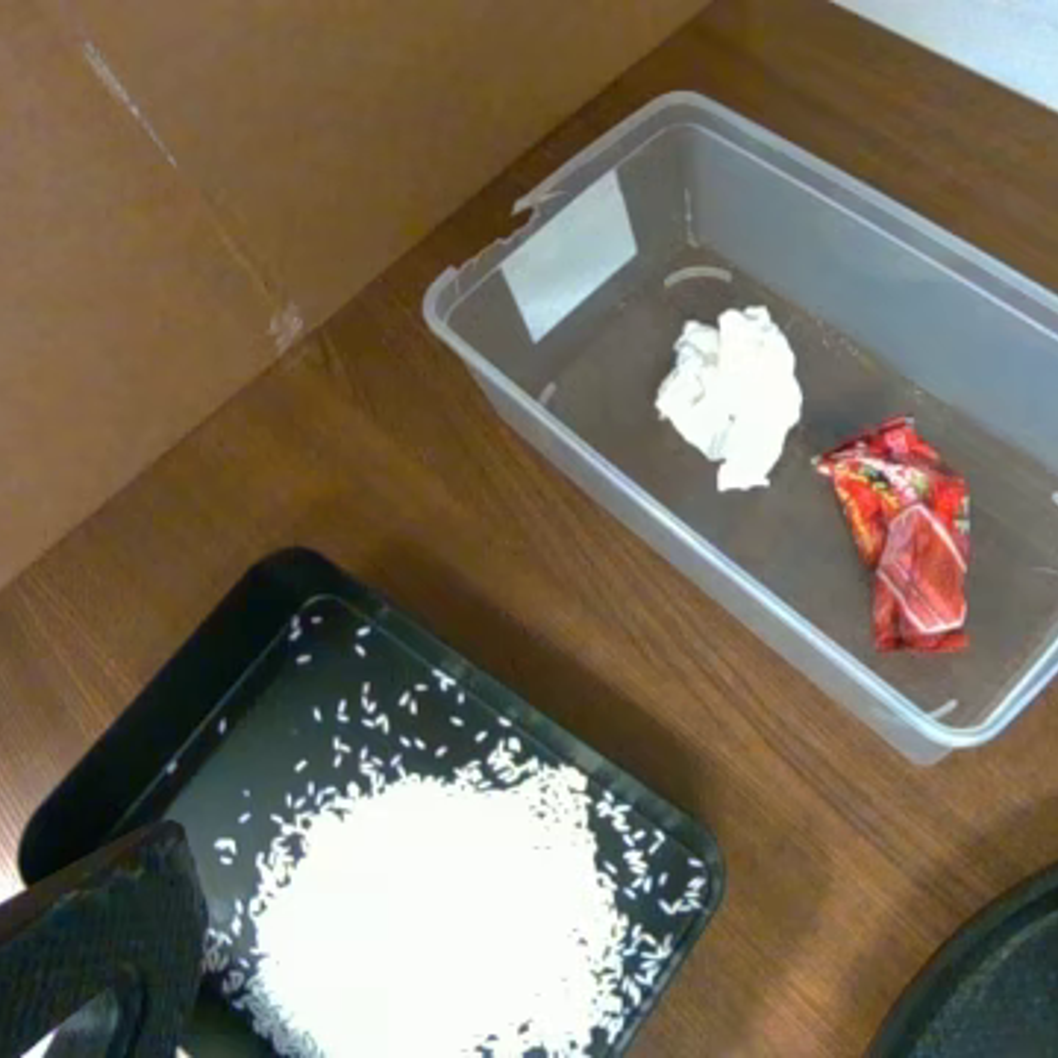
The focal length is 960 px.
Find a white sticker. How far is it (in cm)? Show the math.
Location: (583, 248)
Edges: (517, 303), (625, 209)
Apparent size = √((625 − 517)² + (303 − 209)²) = 143 px
Physical size ≈ 7.9 cm
Distance = focal length × physical size ÷ apparent size = 960 × 7.9 ÷ 143 = 53.0 cm
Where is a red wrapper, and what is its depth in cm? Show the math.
Location: (900, 495)
Edges: (875, 429), (951, 652)
Apparent size = √((951 − 875)² + (652 − 429)²) = 236 px
Physical size ≈ 11.3 cm
Distance = focal length × physical size ÷ apparent size = 960 × 11.3 ÷ 236 = 46.0 cm
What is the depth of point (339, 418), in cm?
54.0
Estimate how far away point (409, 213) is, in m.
0.573
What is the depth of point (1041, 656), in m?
0.347
